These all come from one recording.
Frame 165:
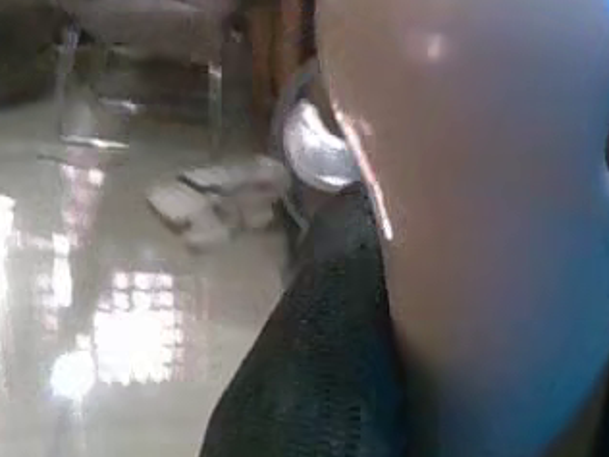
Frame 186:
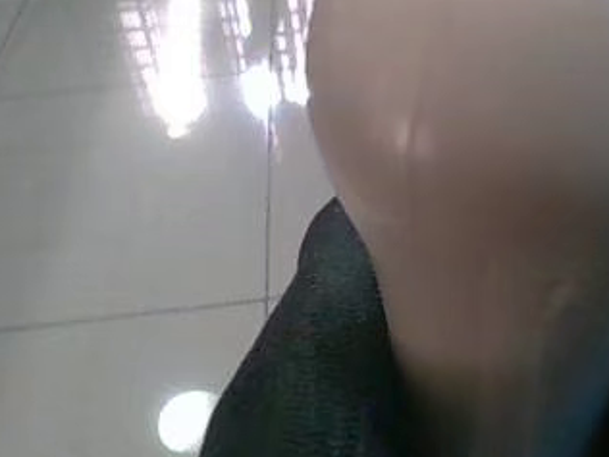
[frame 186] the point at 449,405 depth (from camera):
62 mm
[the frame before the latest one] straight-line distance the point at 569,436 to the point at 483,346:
14 mm
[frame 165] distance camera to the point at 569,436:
66 mm
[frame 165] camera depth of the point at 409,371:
66 mm
